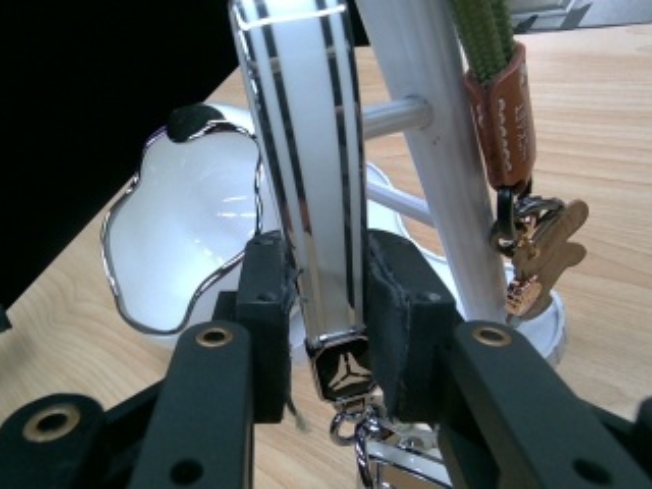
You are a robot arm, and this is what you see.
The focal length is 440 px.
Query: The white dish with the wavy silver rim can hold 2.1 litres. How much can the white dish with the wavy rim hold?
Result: The white dish can hold 2.1 litres.
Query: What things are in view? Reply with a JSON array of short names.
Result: ["black gripper", "white strap with dark stripes", "white bowl-like dish with a wavy silver rim", "metal stand", "green cord with a brown leather sleeve", "bear-shaped charm", "metal clasp", "wooden table"]
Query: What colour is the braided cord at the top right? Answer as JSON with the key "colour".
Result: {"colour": "green"}
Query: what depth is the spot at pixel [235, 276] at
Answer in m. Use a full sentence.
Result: Along the camera's viewing axis, the spot at pixel [235, 276] is 0.184 m out.
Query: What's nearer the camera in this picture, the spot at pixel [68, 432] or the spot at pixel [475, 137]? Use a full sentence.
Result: Comparing the spot at pixel [68, 432] with the spot at pixel [475, 137], the nearer to the camera is the spot at pixel [68, 432].
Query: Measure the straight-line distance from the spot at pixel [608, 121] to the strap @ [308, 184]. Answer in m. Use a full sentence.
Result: The straight-line distance between the spot at pixel [608, 121] and the strap @ [308, 184] is 0.252 m.
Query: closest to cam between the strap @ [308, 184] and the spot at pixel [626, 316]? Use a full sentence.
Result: For the strap @ [308, 184] versus the spot at pixel [626, 316], closer to the camera is the strap @ [308, 184].
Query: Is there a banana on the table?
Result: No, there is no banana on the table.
